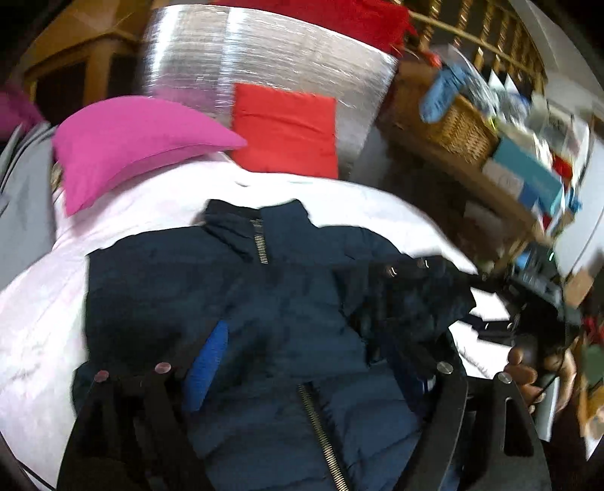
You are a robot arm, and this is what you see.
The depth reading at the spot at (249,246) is 31.7 centimeters.
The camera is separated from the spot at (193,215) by 40.5 centimeters.
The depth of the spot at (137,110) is 30.0 centimeters.
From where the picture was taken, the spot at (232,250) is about 31.9 centimeters away.
